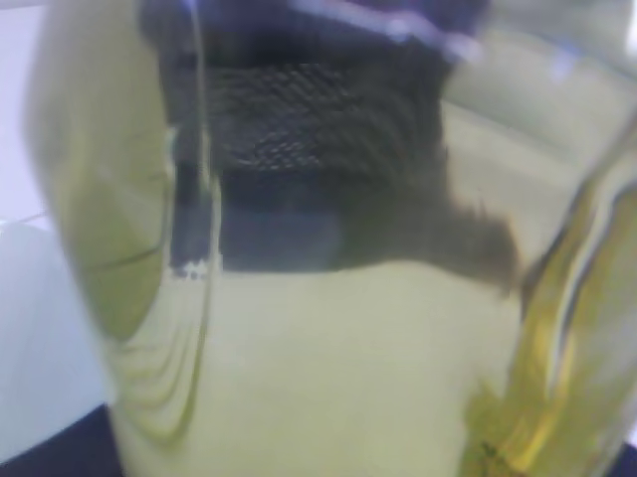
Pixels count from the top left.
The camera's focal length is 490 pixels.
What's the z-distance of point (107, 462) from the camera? About 6.4cm
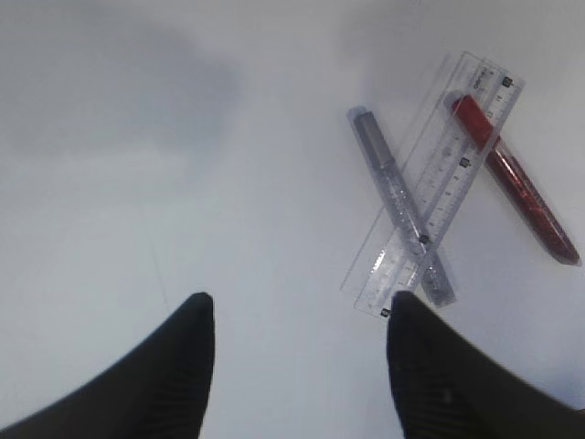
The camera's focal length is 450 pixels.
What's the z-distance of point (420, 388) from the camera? About 9.4cm
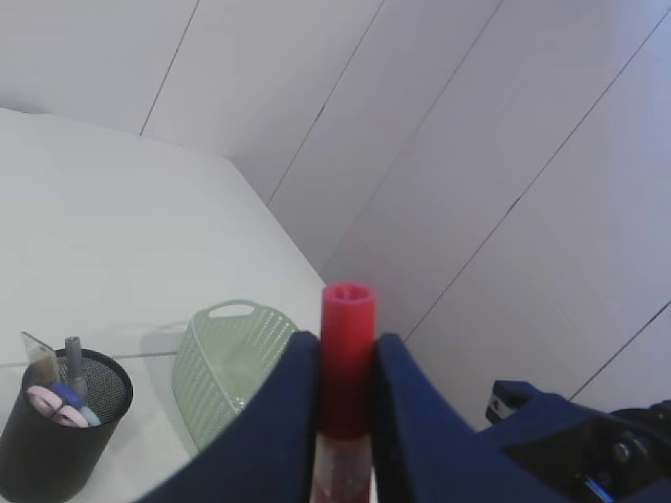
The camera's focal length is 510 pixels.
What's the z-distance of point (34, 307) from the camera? About 58.6cm
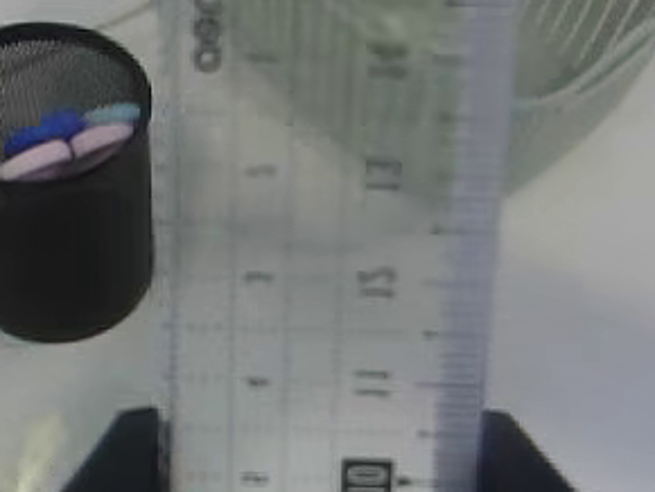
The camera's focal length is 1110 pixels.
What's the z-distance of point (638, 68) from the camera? About 52.9cm
